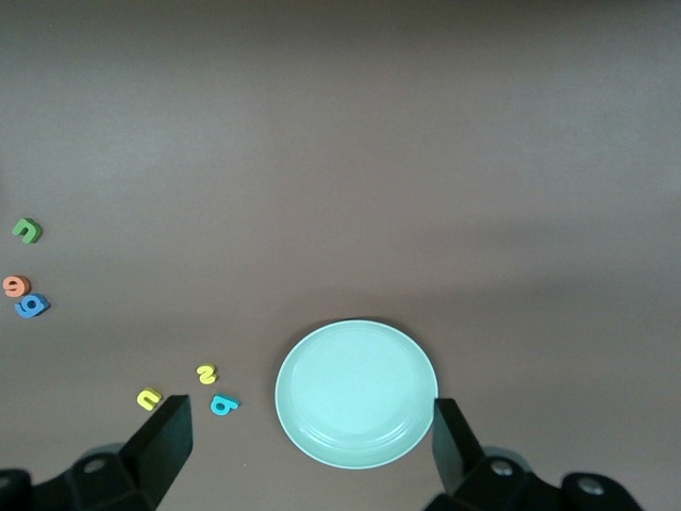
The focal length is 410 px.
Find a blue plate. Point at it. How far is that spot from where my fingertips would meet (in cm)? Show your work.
Where the fingertips would meet: at (315, 407), depth ≈ 16.4 cm
Blue plate: at (355, 391), depth ≈ 51.9 cm
Forward = object depth - fingertip depth = 51.9 - 16.4 = 35.5 cm
Right of the fingertips ≈ 2.7 cm
Down from the fingertips ≈ 10.9 cm
Straight-line distance = √(forward² + right² + down²) = √(35.5² + 2.7² + 10.9²) = 37.2 cm
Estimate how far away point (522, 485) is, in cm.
9.9
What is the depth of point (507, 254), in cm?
49.1
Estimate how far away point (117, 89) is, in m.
0.457
